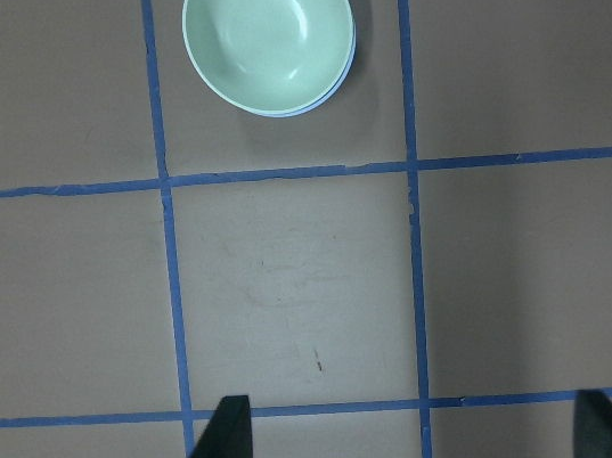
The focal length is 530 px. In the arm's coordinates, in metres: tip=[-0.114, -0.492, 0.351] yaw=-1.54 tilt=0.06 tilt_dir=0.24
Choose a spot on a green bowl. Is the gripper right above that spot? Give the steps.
Green bowl: pixel (267, 13)
Where the gripper would land: (388, 255)
Offset right in the picture ≈ -0.106 m
Offset up in the picture ≈ 0.227 m
Picture right, in the arm's axes = (cos(yaw), sin(yaw)) = (cos(-1.54), sin(-1.54)) = (0.031, -1.000)
Picture up, in the arm's axes = (-sin(yaw), cos(yaw)) = (1.000, 0.031)
Move = offset right · picture right + offset up · picture up = -0.106 · (0.031, -1.000) + 0.227 · (1.000, 0.031) = (0.224, 0.113) m
Goal = tip + move = (-0.114, -0.492) + (0.224, 0.113) = (0.110, -0.379) m
Distance to move = √(0.224² + 0.113²) = 0.251 m
Lined up (within 0.02 m)? 0.251 ≥ 0.02, so no
